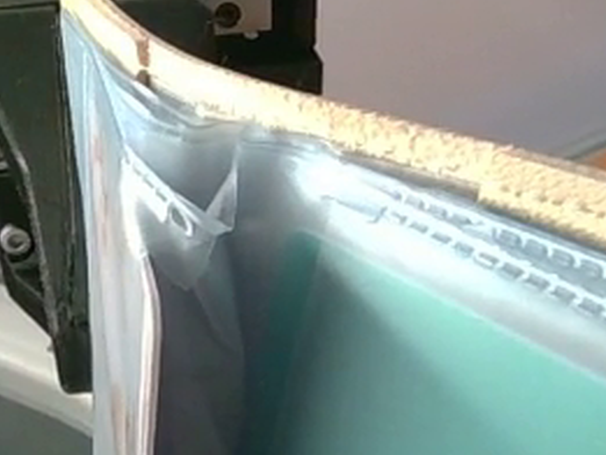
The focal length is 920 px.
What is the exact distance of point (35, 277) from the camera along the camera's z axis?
18.4 centimetres

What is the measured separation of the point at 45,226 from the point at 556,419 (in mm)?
88

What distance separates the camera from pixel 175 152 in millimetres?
95

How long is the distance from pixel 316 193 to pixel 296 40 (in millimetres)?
131

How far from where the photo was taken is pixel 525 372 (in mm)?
84

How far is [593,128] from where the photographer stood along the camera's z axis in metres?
0.764

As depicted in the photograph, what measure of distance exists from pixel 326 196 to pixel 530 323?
0.022 m

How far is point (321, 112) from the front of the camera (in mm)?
87

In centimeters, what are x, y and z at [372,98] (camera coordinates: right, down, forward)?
(5.1, -9.9, 74.1)

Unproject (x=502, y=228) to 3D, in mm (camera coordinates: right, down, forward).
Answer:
(16, 0, 81)

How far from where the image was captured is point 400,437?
0.092 metres

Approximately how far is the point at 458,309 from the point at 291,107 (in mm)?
24

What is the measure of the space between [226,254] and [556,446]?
3.7 cm

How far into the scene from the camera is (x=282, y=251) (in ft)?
0.309

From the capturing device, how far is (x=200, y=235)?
0.094 metres

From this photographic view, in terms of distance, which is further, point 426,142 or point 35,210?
point 35,210

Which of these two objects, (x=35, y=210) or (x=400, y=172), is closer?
(x=400, y=172)

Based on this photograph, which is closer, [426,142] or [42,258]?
[426,142]

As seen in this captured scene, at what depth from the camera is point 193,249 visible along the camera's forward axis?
0.095 m

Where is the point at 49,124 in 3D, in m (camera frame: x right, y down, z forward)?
(-0.044, -0.018, 0.156)
